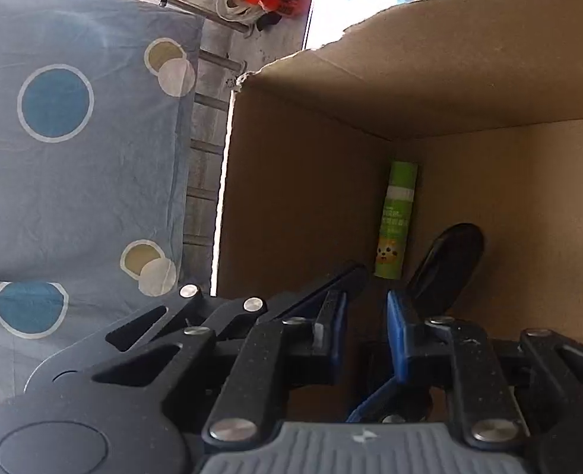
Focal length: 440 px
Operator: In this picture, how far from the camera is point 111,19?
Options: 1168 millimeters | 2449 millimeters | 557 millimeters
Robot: 1168 millimeters
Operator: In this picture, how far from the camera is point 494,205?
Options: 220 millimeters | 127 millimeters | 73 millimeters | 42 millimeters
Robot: 220 millimeters
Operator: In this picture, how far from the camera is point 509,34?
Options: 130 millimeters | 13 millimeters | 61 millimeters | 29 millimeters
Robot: 130 millimeters
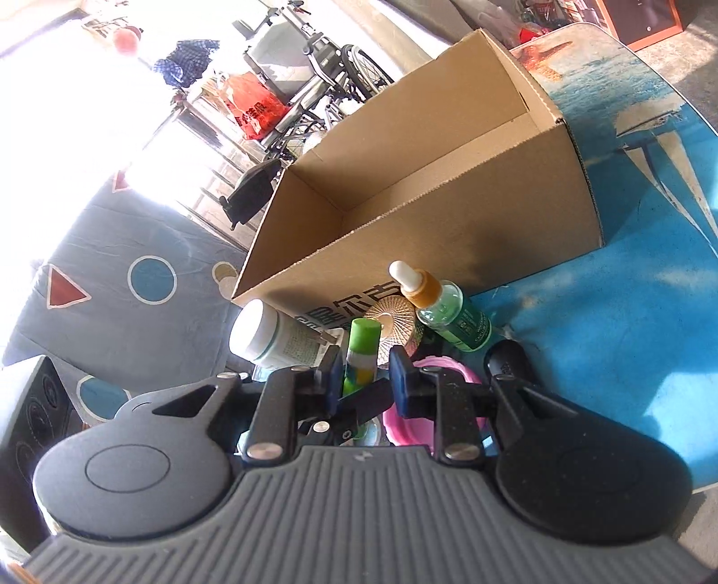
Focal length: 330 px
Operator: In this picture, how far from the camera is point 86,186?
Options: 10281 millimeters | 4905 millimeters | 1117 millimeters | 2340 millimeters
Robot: 1117 millimeters
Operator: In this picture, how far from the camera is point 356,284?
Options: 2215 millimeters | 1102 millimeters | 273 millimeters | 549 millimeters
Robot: 273 millimeters
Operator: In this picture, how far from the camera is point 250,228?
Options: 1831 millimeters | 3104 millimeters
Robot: 1831 millimeters
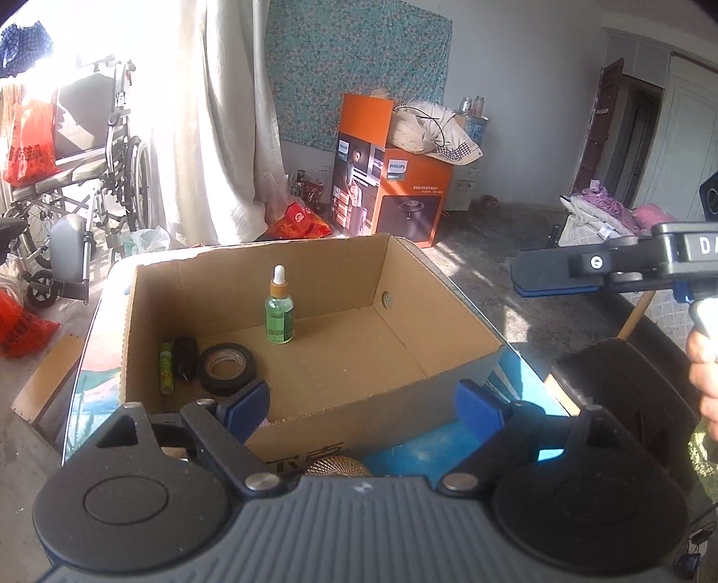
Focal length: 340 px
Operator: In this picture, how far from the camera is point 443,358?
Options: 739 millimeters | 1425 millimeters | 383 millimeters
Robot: 383 millimeters
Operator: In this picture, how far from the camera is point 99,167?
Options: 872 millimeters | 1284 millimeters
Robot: 872 millimeters
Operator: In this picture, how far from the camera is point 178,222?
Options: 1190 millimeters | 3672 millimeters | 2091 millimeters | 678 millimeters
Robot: 1190 millimeters
